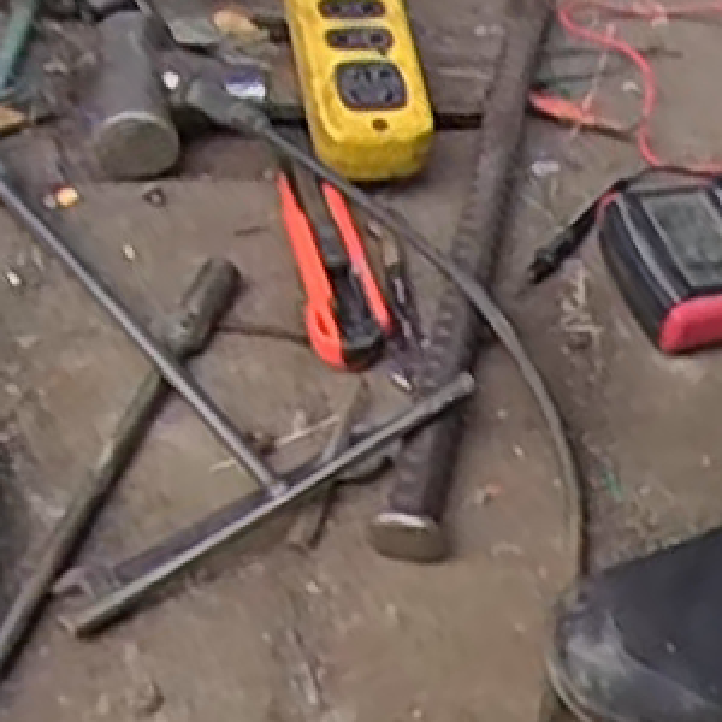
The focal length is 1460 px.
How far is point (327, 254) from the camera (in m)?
0.66
